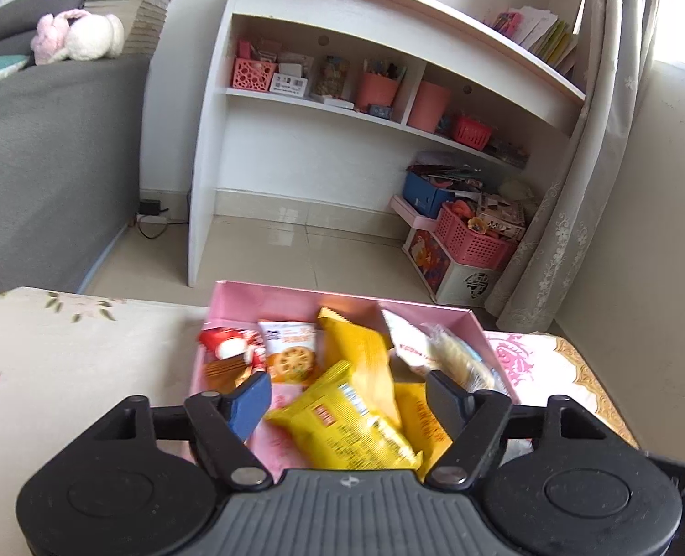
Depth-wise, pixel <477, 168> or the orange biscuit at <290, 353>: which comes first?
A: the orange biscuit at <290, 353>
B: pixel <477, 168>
A

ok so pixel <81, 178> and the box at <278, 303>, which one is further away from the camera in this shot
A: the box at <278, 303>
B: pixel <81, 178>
B

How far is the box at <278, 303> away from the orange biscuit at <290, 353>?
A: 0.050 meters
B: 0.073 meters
A

